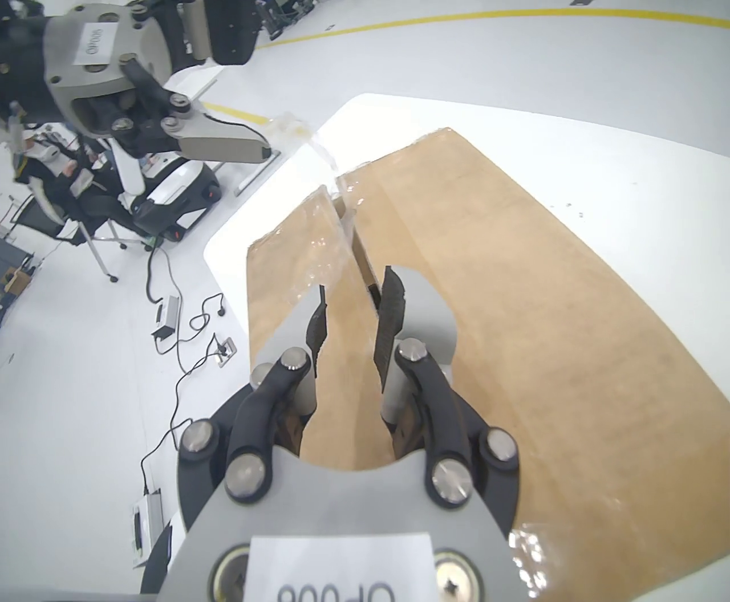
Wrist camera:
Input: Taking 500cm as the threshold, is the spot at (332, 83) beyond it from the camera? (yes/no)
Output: no
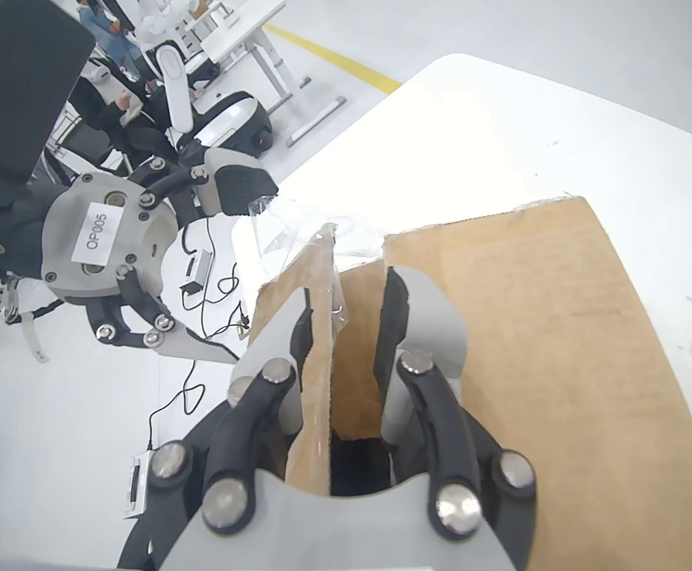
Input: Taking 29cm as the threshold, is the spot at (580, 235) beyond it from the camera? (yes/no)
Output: no
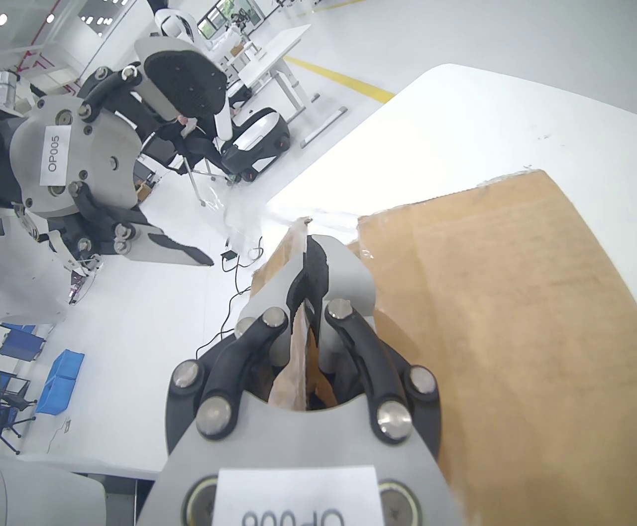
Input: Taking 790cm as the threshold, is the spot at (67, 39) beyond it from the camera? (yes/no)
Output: no
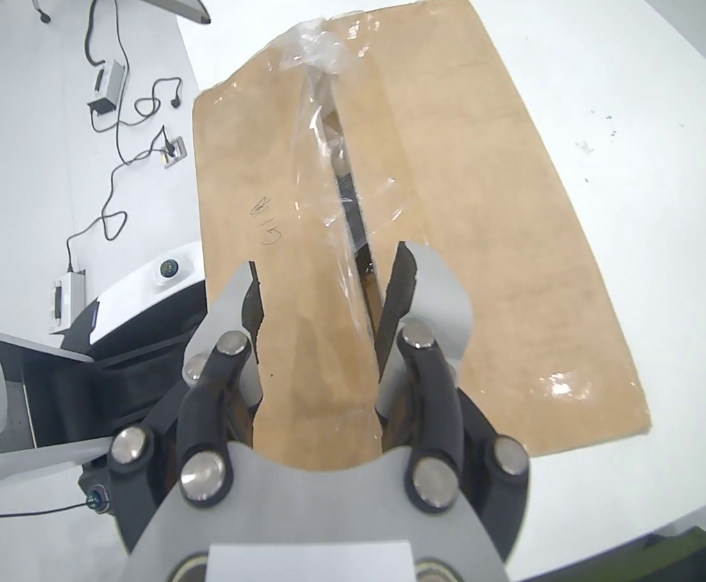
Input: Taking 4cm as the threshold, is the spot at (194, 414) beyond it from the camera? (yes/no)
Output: yes
